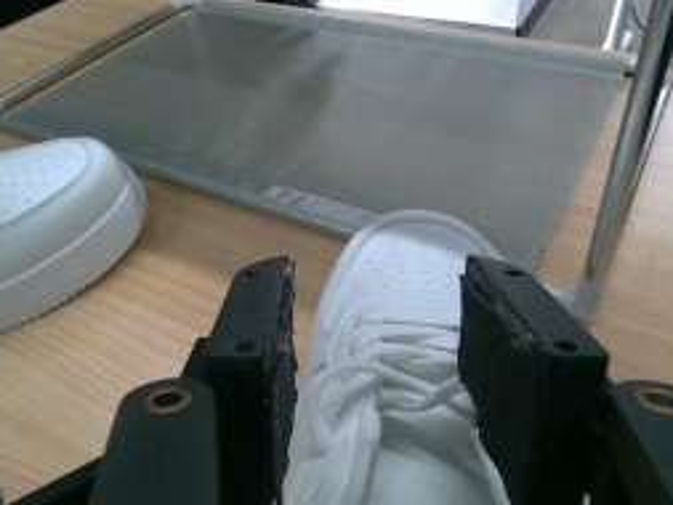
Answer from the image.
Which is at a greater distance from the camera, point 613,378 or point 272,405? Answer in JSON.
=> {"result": "point 613,378"}
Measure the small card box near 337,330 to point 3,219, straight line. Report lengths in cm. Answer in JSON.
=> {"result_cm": null}
